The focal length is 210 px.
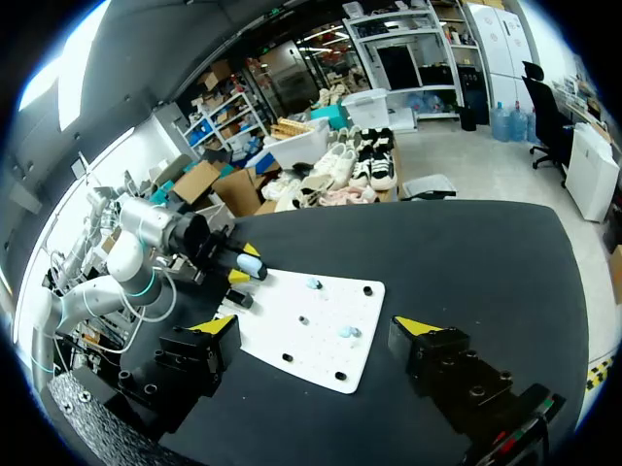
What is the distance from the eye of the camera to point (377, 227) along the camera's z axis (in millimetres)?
359

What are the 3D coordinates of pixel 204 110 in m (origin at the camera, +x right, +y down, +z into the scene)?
(-2.235, -2.701, 3.042)

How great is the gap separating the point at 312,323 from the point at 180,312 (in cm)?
38.6

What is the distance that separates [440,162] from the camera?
1614 mm

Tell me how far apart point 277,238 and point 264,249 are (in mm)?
39

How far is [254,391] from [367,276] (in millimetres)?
252

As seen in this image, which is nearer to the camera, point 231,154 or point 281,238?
point 281,238

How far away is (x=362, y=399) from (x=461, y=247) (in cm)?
25.9

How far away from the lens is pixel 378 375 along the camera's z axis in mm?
202

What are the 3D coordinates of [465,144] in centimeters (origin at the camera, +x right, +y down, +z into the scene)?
(168.7, -112.6, 165.4)

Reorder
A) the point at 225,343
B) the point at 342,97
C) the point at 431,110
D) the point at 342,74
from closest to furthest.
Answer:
the point at 225,343 < the point at 342,97 < the point at 431,110 < the point at 342,74

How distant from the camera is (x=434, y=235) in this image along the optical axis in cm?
29.5

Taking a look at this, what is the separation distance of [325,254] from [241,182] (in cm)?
144.5

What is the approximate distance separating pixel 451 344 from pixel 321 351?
215 mm

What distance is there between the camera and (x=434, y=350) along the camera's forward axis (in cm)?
6.1

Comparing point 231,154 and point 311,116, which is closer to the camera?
point 311,116

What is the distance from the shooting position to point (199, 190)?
4.180 ft

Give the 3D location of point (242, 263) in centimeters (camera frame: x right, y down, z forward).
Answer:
(-12.8, 3.5, 34.2)

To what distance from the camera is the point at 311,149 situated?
1141 mm

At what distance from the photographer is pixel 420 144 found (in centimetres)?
197.1

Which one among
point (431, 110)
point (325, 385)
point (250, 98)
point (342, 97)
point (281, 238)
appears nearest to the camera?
point (325, 385)

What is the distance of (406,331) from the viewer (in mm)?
84

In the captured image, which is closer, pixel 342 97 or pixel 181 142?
pixel 342 97
